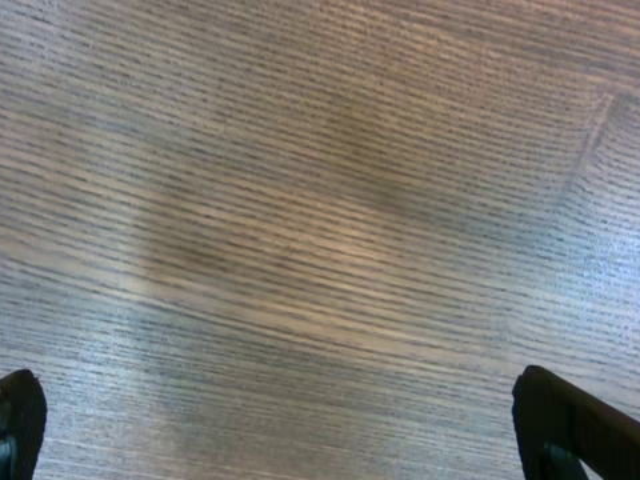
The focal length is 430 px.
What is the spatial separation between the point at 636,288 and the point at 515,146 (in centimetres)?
6.6

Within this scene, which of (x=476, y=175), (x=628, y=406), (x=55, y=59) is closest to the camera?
(x=55, y=59)

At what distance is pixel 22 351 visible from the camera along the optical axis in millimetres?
131

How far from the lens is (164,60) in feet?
0.375

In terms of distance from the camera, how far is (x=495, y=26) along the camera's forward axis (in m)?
0.122

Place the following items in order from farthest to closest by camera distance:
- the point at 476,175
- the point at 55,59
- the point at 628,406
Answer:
the point at 628,406 → the point at 476,175 → the point at 55,59

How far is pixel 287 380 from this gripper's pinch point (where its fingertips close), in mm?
50

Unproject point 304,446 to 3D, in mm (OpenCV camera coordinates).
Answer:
(-5, 72, 151)

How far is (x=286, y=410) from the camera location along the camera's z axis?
0.480 feet

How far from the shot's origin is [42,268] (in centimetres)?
12.5

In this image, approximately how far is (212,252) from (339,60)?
2.60 inches

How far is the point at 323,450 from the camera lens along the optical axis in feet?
0.498

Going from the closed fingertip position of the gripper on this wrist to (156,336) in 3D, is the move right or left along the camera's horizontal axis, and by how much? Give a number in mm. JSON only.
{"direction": "left", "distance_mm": 44}

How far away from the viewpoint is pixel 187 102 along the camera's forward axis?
0.118m

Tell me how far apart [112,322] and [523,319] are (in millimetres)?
133

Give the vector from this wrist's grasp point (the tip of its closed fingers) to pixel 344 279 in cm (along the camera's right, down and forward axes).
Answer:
(1.5, -2.2, 4.1)

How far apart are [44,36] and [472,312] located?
0.490 ft

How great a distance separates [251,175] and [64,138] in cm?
5.3

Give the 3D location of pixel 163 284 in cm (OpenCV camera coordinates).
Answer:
(-4.8, 1.4, 13.0)

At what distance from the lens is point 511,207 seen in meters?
0.136

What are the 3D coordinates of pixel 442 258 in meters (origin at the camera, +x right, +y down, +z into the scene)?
(0.038, 0.006, 0.138)

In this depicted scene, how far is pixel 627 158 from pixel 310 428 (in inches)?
5.21

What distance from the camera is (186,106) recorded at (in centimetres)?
11.8

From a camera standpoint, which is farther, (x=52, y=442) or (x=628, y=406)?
(x=628, y=406)

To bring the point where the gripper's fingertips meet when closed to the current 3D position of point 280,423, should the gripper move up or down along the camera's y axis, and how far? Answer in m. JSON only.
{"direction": "down", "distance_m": 0.029}

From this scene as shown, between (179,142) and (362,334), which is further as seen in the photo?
(362,334)

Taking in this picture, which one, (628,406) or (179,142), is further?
(628,406)
